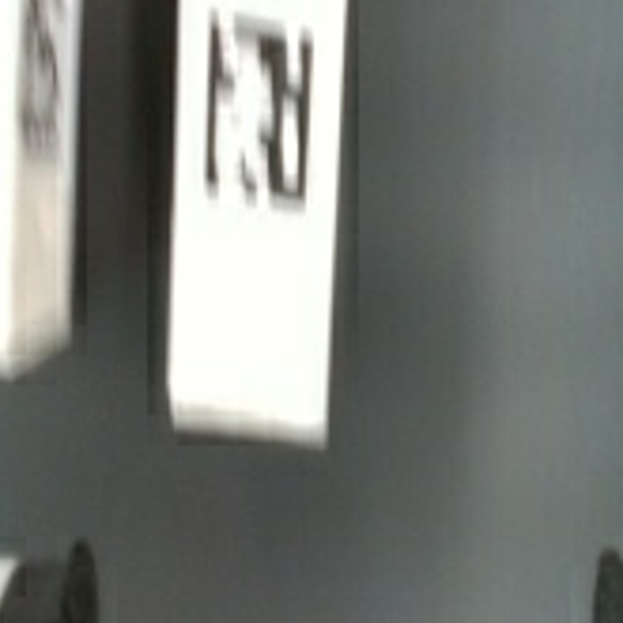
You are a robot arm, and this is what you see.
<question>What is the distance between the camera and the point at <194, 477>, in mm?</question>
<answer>Depth: 148 millimeters.</answer>
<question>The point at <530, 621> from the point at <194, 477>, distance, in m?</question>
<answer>They're about 0.088 meters apart.</answer>
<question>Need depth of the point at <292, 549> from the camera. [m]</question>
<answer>Roughly 0.150 meters from the viewpoint.</answer>
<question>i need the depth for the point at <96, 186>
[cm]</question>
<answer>Around 14.0 centimeters.</answer>
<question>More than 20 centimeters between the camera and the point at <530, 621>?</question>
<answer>No</answer>
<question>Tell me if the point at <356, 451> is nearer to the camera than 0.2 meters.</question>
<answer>Yes</answer>
